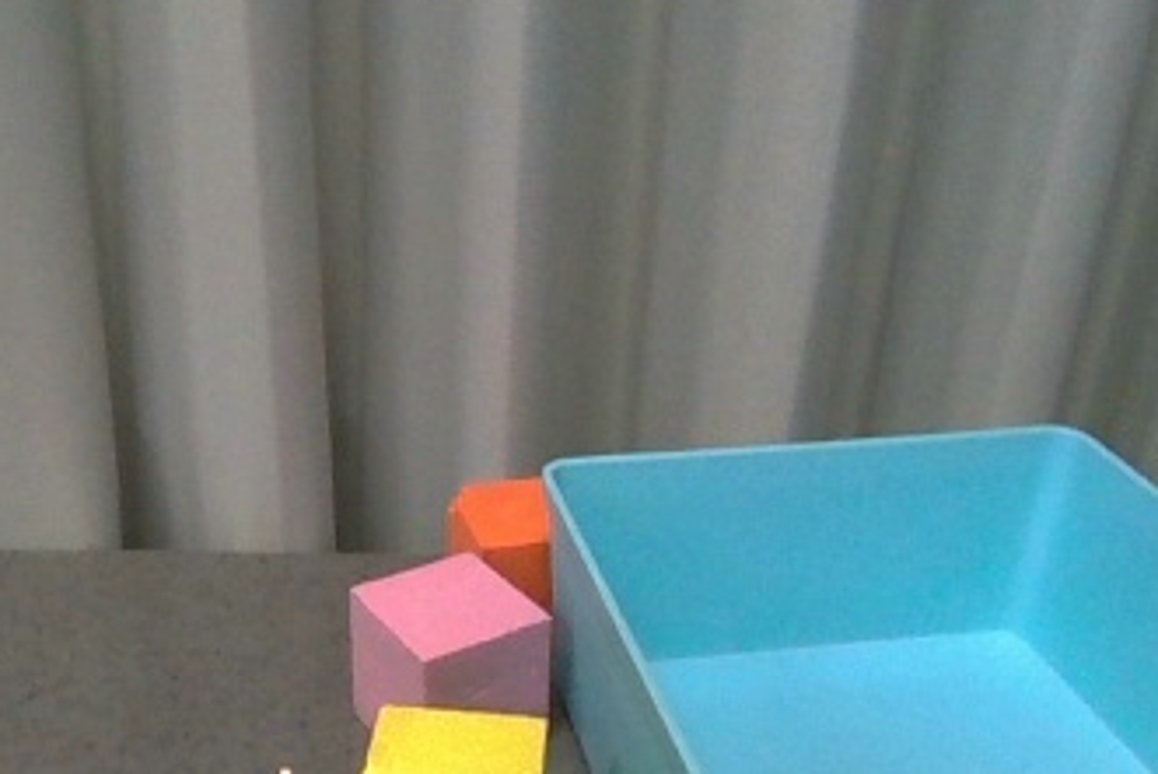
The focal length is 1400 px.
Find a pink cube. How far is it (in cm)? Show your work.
Location: (449, 635)
Edges: (351, 642), (550, 630)
Apparent size = sqrt((550 - 351)^2 + (642 - 630)^2) = 199 px
Physical size ≈ 7.9 cm
Distance = focal length * physical size / apparent size = 1400 * 7.9 / 199 = 55.6 cm
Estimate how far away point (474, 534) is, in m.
0.600
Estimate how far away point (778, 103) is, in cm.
61.9
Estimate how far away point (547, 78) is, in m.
0.617
